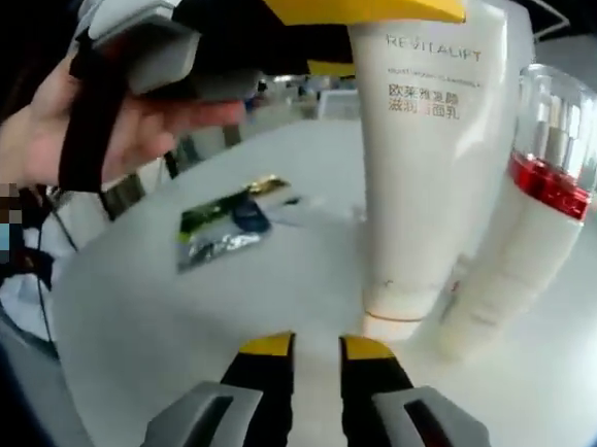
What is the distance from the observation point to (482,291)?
2.74 inches

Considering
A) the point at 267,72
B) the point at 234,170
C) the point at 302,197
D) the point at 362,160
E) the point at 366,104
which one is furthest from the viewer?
the point at 234,170

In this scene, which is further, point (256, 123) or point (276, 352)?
point (256, 123)

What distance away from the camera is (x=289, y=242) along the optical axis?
0.738 feet

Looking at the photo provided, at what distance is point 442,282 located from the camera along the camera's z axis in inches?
3.38

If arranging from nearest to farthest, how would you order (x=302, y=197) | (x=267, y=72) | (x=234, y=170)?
1. (x=267, y=72)
2. (x=302, y=197)
3. (x=234, y=170)

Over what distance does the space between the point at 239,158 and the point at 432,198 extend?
0.54 meters

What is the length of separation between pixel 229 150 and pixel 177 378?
0.64 meters

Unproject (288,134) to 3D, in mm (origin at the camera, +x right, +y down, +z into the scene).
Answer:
(-40, -312, 721)

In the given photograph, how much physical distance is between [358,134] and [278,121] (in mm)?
2127

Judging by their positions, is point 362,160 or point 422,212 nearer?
point 422,212

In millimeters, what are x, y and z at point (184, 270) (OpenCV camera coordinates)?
(-124, 48, 208)

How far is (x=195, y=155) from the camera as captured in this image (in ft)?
11.08

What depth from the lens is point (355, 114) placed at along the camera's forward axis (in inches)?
64.75

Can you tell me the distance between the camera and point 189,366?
121 millimetres

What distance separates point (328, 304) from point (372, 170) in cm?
11.7

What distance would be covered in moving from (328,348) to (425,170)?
12.2 centimetres

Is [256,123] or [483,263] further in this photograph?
[256,123]

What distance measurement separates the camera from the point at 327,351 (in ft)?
0.41

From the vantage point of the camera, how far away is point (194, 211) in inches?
12.41

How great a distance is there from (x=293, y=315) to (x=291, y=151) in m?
0.44

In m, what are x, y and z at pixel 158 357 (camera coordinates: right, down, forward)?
(-0.117, 0.105, 0.124)

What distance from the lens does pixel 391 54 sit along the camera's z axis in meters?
0.04
